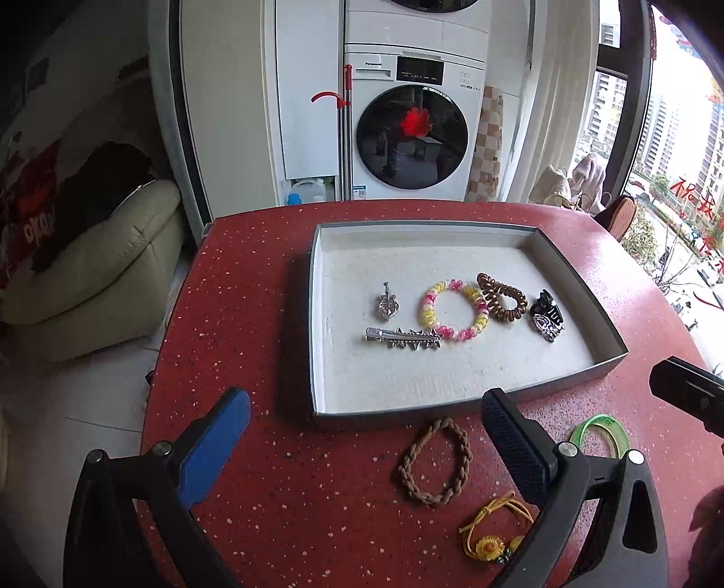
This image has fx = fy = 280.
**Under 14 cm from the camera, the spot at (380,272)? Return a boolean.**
false

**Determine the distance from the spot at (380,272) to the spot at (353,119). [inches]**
Straight line: 37.8 in.

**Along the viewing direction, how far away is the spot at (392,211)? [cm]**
About 39.4 cm from the camera.

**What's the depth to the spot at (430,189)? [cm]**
I'd estimate 121.1 cm.

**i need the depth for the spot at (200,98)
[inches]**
21.6 in or so.

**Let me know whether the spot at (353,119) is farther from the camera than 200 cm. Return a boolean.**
false

